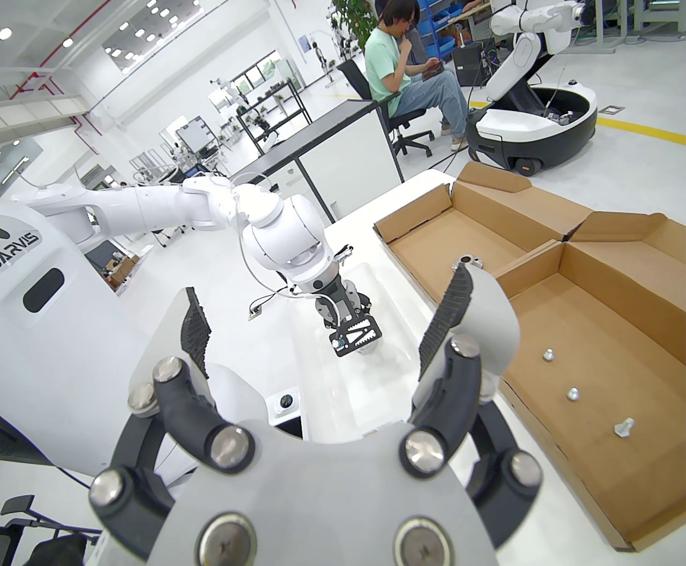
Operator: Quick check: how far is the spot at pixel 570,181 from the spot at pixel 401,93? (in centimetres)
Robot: Around 138.2 centimetres
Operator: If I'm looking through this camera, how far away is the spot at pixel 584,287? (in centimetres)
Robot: Around 37.9 centimetres
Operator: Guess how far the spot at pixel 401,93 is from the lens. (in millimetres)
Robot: Around 2015 millimetres
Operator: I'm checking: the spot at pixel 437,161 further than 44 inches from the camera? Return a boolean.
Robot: True
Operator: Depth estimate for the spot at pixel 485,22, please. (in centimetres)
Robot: Around 274.2 centimetres
